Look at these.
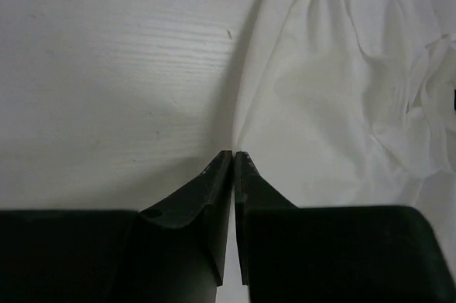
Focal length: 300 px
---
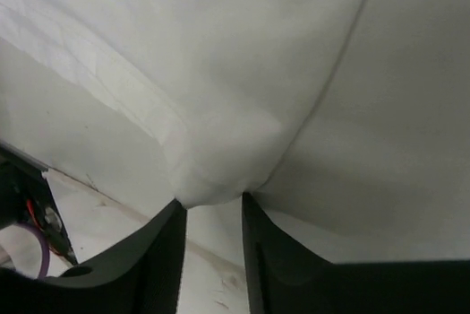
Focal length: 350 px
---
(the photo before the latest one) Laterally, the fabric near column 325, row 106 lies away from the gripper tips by 6 centimetres right.
